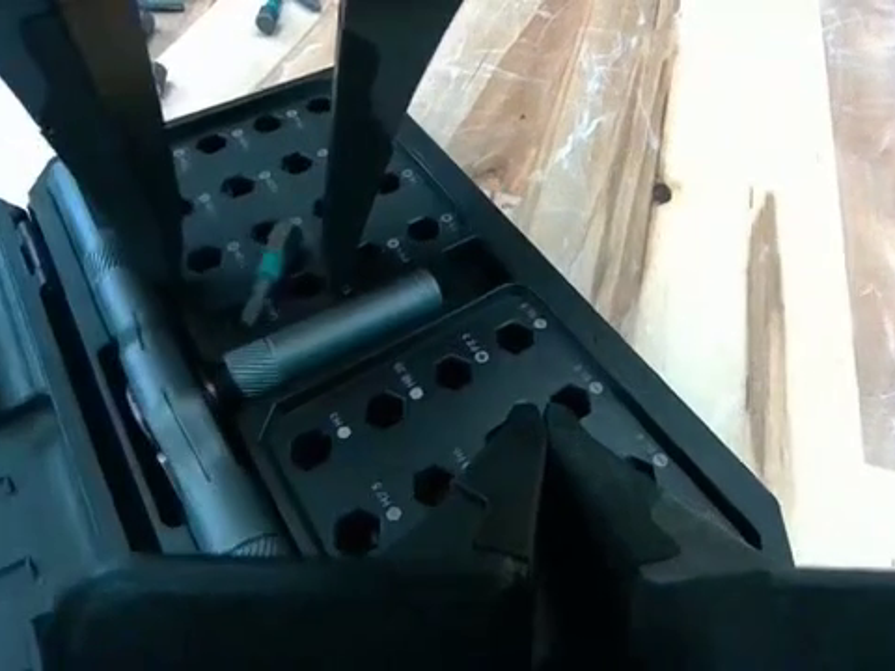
Q: Looking at this photo, which side of the short grey metal cylinder at (336, 330) holds the longer grey driver handle, left or right?
A: left
Q: Starting at the middle of the photo, does the path to the longer grey driver handle head away from or towards the right border?
A: away from
